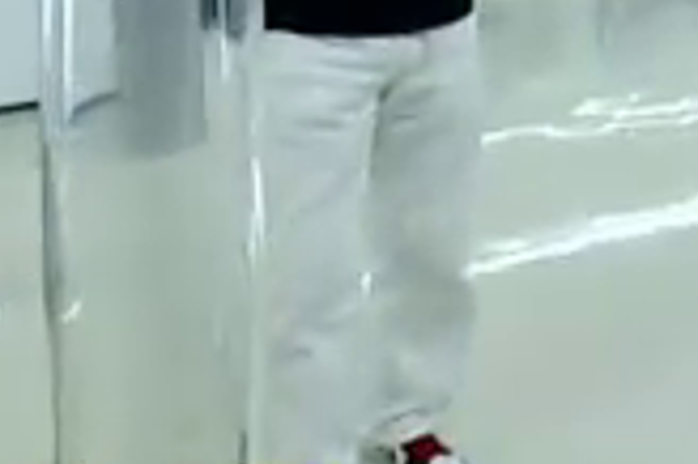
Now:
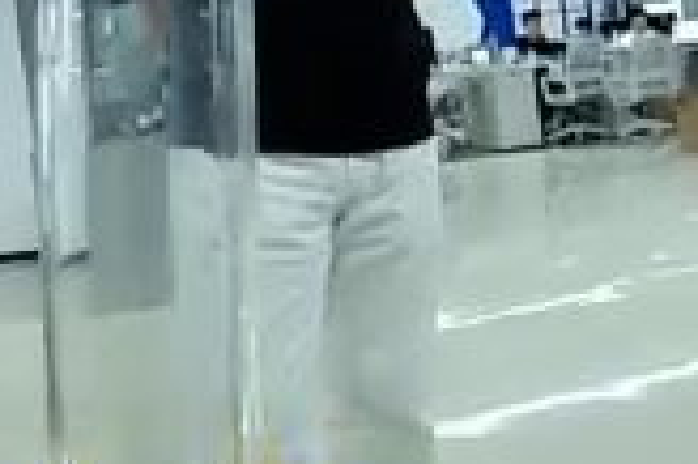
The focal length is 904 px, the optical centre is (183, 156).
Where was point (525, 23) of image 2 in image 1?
out of view
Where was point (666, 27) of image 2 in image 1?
out of view
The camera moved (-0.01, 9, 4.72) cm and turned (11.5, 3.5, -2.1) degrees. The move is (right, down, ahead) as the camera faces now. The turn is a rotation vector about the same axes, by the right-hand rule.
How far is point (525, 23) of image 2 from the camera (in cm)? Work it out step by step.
Match in image 1: out of view, so can't triangulate
Depth by eye ≈ 560.2 cm
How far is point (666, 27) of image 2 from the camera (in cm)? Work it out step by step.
Match in image 1: out of view, so can't triangulate
Depth by eye ≈ 548.7 cm
